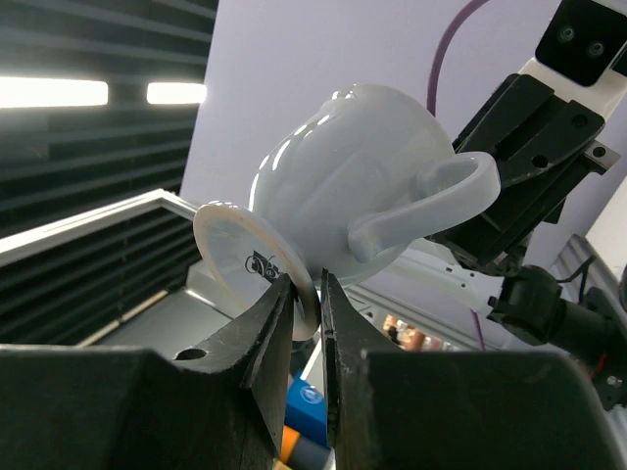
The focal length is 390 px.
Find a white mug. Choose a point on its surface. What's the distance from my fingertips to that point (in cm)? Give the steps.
Where the fingertips would meet: pixel (307, 281), depth ≈ 14.9 cm
White mug: pixel (368, 178), depth ≈ 14.8 cm
Ahead = object depth - fingertip depth = 14.8 - 14.9 = -0.1 cm
Right of the fingertips ≈ 2.3 cm
Down from the fingertips ≈ -3.9 cm
Straight-line distance = sqrt(ahead^2 + right^2 + down^2) = sqrt((-0.1)^2 + 2.3^2 + (-3.9)^2) = 4.5 cm
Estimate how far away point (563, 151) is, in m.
0.194
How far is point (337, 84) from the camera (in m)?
0.779
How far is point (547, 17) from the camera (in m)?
0.638
